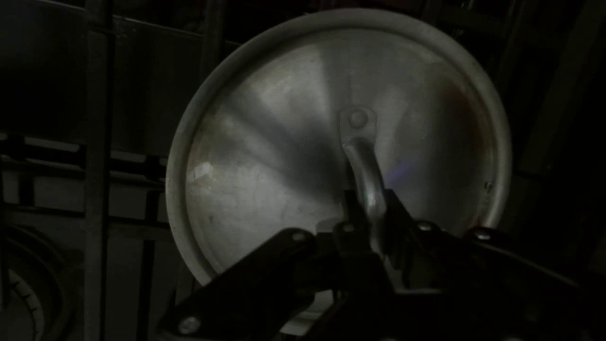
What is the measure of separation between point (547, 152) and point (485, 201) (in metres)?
0.052

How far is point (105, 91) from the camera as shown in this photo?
16.8cm

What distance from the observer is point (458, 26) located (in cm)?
19.6

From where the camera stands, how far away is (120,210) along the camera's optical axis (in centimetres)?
21.7

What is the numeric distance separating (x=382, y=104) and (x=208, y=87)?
88 millimetres

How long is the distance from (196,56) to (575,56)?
0.711 feet

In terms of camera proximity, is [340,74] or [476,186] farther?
[476,186]

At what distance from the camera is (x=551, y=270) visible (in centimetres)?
10.1

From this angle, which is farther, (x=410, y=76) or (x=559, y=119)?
(x=559, y=119)

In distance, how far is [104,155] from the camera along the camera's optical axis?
7.06 inches

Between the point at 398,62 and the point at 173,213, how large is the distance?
142mm

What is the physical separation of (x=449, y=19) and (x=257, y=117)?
0.394 feet

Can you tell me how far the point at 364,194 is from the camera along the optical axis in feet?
0.518

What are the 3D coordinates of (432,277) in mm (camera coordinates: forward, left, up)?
(99, -36, -30)

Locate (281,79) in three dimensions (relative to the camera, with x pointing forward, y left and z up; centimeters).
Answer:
(17.3, 1.2, 4.7)

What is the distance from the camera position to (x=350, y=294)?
0.284 ft

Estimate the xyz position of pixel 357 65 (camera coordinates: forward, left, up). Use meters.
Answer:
(0.174, -0.026, 0.054)

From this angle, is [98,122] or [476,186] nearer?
[98,122]

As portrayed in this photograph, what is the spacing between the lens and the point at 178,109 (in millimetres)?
203

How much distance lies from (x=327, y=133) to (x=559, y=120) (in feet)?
0.478

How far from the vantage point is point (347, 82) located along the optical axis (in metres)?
0.175
